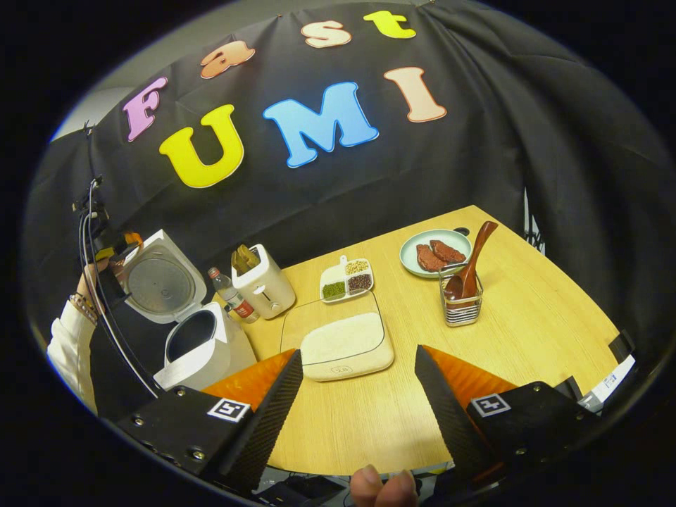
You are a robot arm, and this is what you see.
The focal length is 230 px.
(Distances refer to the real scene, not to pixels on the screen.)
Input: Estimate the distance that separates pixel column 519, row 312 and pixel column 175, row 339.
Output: 817 millimeters
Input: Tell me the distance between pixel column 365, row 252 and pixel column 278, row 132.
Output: 547 millimeters
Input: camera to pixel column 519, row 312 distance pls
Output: 329 millimeters
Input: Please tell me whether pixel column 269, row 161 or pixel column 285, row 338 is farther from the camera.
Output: pixel column 269, row 161
